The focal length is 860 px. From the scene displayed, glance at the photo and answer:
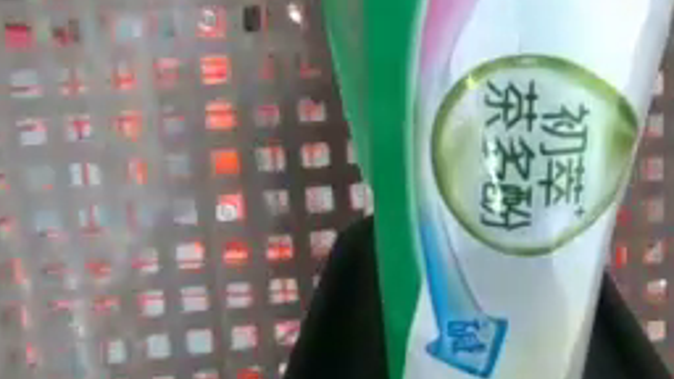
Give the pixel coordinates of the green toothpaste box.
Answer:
(504,201)

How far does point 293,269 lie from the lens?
0.723ft

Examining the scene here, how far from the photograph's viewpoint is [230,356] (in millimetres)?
221

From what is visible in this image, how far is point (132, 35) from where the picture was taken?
0.696 ft

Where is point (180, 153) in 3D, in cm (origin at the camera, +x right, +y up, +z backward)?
(-3.8, 0.8, -21.5)

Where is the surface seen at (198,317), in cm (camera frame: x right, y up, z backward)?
(-3.5, -3.3, -22.0)

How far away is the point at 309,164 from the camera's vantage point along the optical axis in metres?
0.22

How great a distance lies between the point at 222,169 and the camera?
0.22m

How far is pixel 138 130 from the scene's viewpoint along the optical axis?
0.704ft

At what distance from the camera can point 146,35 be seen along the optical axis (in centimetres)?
21.2

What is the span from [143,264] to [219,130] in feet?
0.13

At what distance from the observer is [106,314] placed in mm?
219
